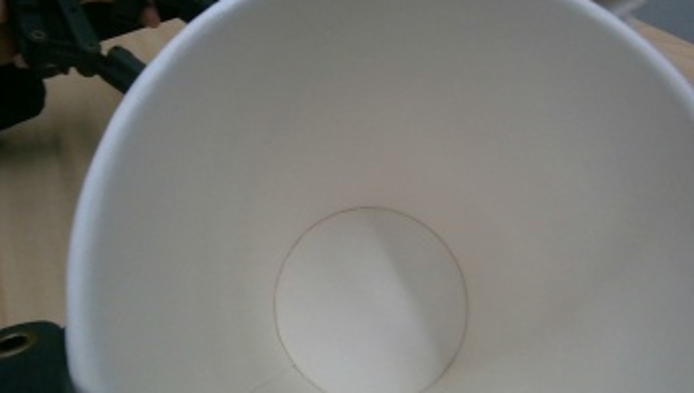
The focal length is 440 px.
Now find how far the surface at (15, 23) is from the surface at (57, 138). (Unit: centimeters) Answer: 14.3 cm
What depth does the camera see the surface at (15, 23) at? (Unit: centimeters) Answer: 24.3 cm
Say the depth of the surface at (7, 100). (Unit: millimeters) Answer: 318 mm
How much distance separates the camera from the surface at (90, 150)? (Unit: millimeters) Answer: 354 mm
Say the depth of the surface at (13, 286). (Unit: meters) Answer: 0.274 m
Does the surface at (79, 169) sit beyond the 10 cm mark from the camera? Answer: yes
